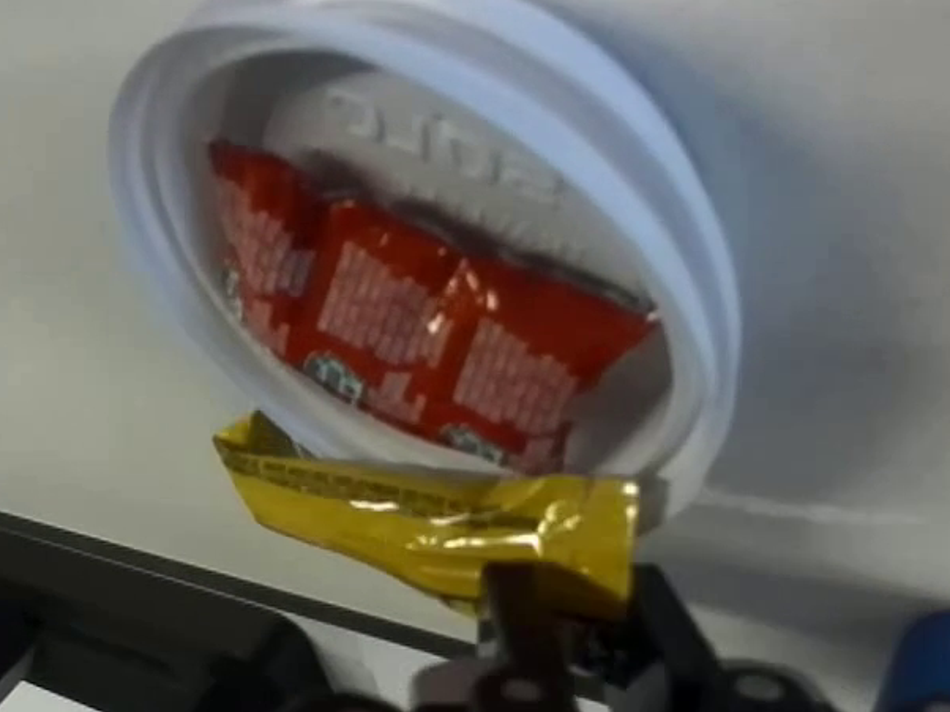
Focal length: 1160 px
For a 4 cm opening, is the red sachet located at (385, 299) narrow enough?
yes
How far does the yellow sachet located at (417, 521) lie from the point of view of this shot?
About 16.8 cm.
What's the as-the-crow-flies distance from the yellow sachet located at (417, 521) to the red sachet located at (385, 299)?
Straight line: 3.2 cm.
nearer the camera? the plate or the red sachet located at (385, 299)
Going with the plate.
